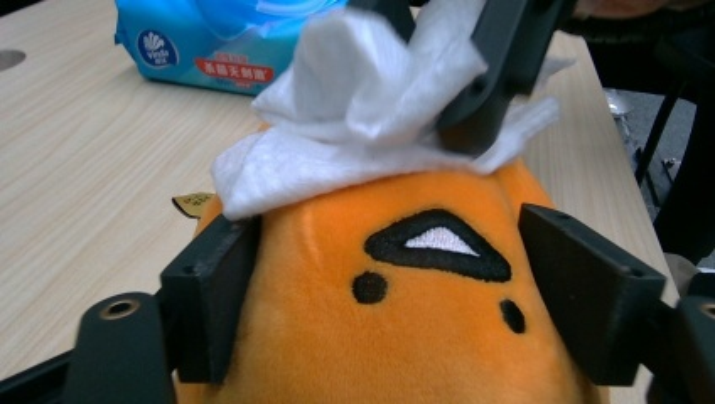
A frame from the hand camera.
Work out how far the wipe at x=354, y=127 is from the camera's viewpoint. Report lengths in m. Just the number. 0.091
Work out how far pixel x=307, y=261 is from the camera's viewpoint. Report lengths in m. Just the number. 0.075
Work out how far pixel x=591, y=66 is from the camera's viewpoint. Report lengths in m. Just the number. 0.335
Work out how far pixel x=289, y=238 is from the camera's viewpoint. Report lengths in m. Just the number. 0.079
